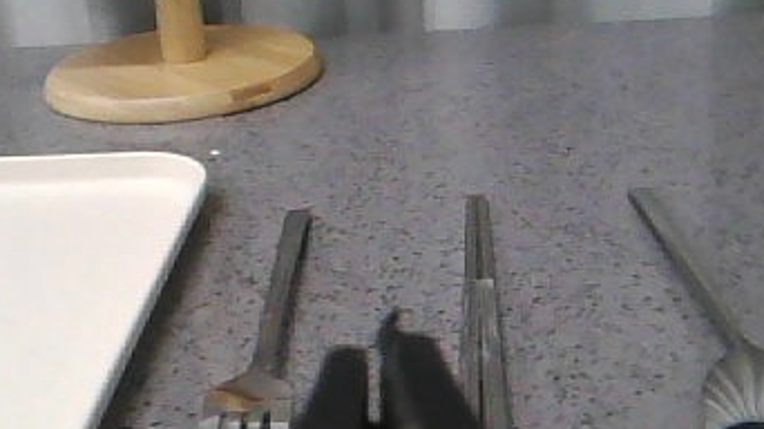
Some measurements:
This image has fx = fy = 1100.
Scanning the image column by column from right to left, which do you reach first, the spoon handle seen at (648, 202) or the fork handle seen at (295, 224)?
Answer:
the spoon handle
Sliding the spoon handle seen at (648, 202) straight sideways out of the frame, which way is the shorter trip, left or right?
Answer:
right
